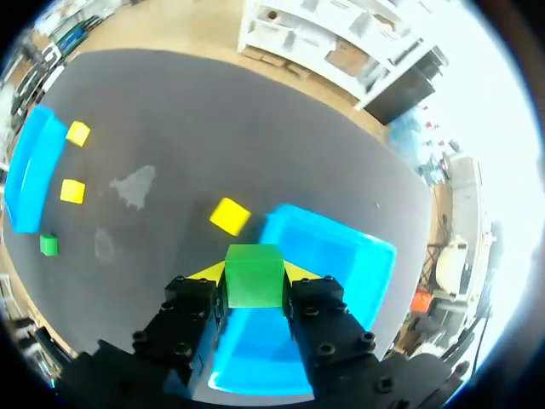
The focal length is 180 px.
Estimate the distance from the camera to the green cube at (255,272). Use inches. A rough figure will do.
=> 4 inches.
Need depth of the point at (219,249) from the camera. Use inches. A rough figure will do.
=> Estimated at 8 inches.
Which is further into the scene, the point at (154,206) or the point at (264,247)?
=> The point at (154,206) is further.
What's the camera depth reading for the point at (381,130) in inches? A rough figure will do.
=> Estimated at 49 inches.
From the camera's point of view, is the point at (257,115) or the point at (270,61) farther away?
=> The point at (270,61) is deeper.
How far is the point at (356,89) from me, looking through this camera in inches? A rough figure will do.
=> Approximately 42 inches.
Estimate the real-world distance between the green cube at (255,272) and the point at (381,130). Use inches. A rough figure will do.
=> That's roughly 66 inches.
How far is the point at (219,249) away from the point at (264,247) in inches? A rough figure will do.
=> Looks like 4 inches.
